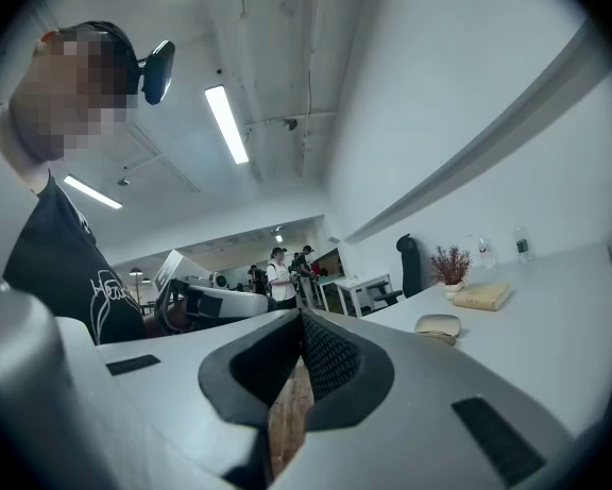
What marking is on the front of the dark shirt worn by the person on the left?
White lettering or line design
How far does the point at (379,283) lie from the point of view of this shot (centimetres)?
192 cm
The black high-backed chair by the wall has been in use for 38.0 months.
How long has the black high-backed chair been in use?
The black high-backed chair has been in use for 38.0 months.
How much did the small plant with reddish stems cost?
The photo can't show what the plant cost.
depth of the point at (336,166)
Measure in centimetres.
255 cm
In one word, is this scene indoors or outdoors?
Indoors
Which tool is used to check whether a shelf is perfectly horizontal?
A spirit level
Which lies at the greater depth: the spot @ (438,326) or the point at (441,193)?
The point at (441,193)
